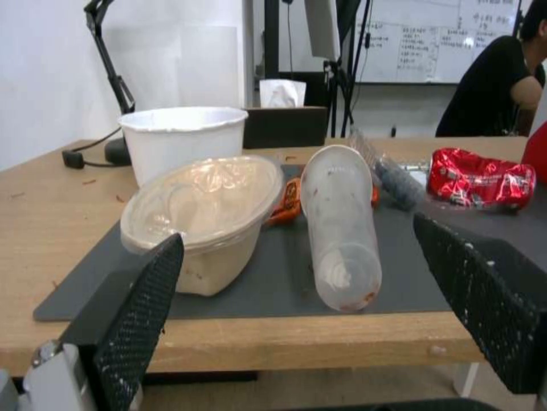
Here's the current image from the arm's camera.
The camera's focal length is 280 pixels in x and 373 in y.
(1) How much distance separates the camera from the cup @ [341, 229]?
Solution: About 237 mm.
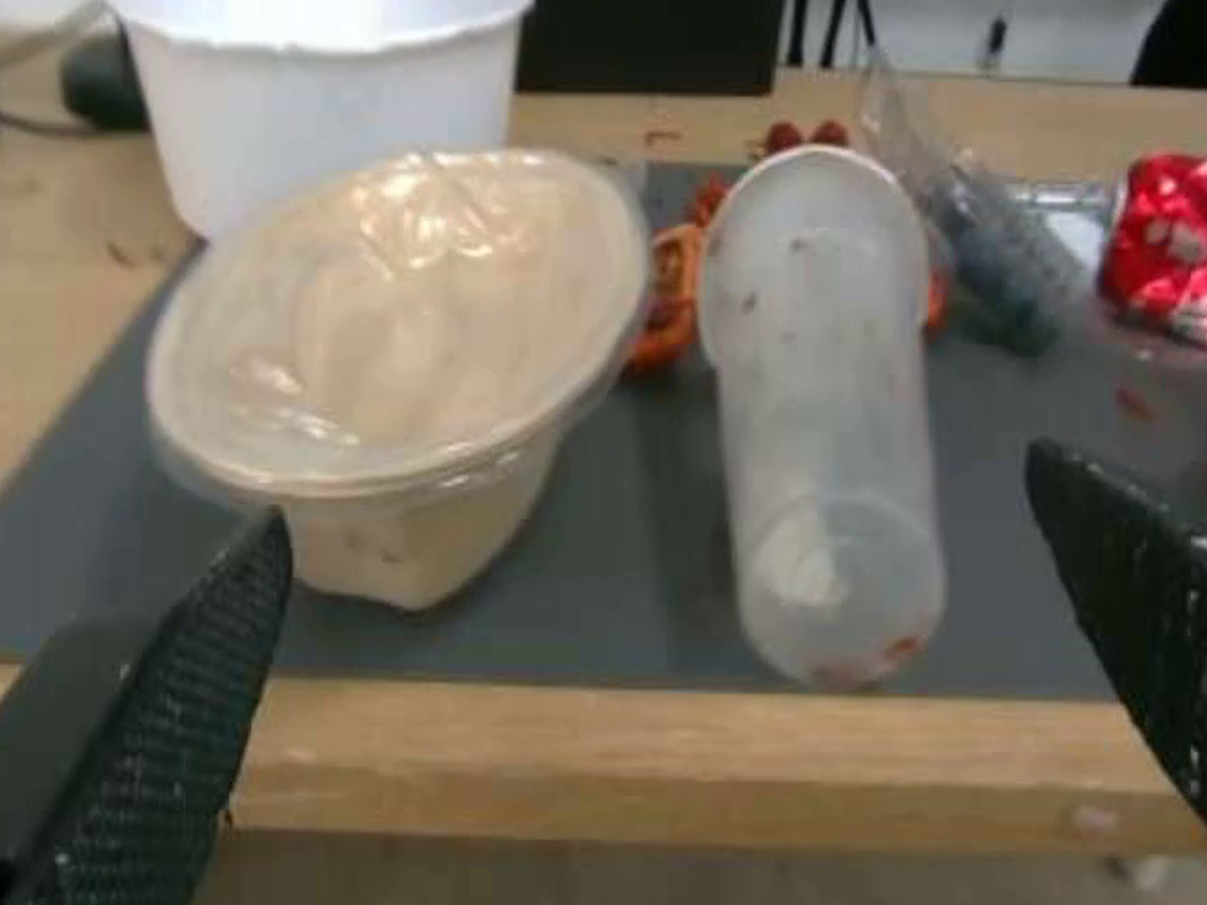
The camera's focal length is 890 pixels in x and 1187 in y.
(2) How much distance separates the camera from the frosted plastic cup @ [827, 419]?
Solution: About 252 mm.
